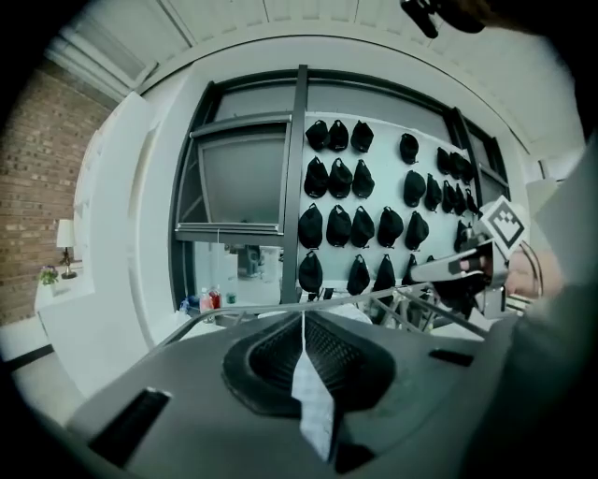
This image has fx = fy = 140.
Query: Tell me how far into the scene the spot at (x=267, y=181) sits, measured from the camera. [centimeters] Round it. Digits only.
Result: 98
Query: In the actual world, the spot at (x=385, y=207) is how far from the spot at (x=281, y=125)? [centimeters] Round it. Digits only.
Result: 89
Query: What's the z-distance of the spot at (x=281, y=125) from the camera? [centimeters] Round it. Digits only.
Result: 81
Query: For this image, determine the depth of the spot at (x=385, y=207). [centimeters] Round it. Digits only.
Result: 84
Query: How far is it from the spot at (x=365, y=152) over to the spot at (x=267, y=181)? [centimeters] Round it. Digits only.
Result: 73
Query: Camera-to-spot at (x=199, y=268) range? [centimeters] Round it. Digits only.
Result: 109
